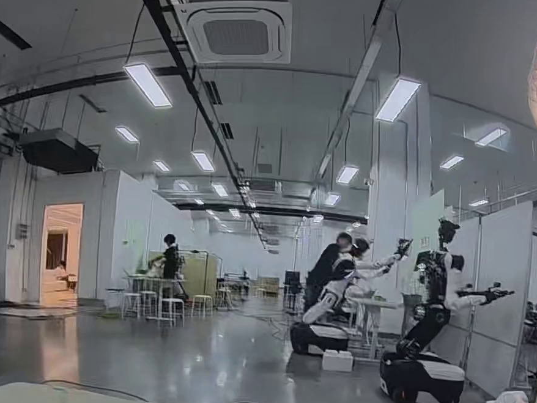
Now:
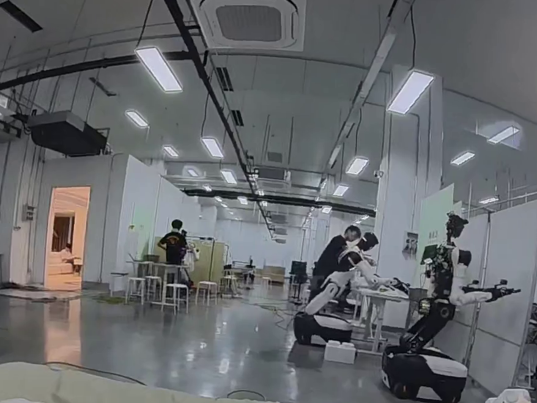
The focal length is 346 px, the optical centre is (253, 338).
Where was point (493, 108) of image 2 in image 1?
[480, 111]
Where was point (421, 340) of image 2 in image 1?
[418, 345]
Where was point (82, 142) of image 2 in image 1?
[74, 159]
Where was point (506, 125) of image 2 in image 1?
[493, 127]
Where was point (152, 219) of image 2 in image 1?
[145, 234]
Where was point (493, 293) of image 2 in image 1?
[487, 296]
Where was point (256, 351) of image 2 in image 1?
[253, 363]
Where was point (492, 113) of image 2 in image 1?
[479, 116]
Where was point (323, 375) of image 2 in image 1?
[321, 384]
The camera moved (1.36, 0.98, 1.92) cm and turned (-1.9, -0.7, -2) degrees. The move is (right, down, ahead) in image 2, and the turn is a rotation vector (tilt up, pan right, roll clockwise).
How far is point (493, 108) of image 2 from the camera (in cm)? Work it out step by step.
In image 1: (480, 111)
Lens distortion: too large to triangulate
Depth by eye ≈ 473.3 cm
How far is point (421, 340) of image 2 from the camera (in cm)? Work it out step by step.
In image 1: (418, 345)
Lens distortion: too large to triangulate
Depth by eye ≈ 262.8 cm
